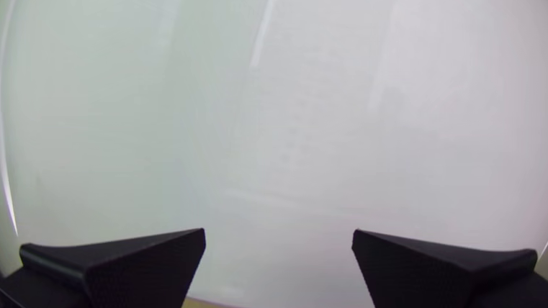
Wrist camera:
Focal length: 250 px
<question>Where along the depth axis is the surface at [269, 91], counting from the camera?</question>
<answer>31 cm</answer>
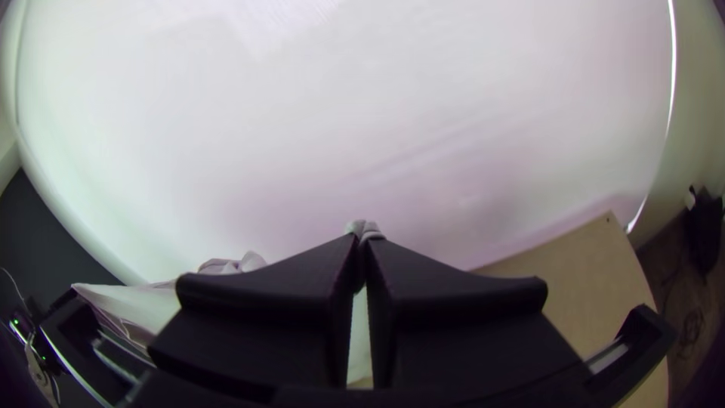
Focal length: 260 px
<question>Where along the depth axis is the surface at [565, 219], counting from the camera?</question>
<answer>39 cm</answer>
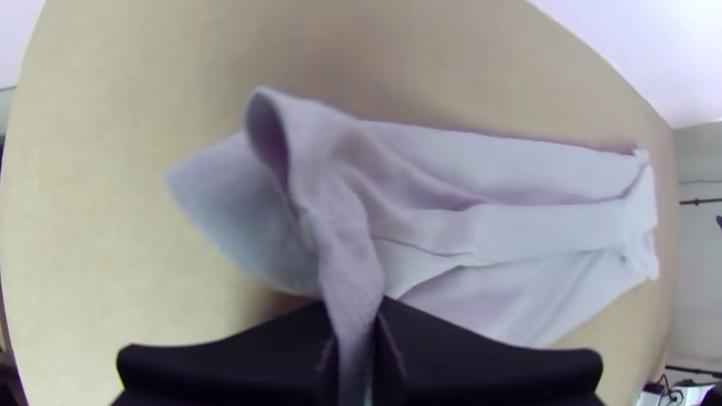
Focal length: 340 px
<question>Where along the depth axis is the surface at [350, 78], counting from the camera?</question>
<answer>20 cm</answer>
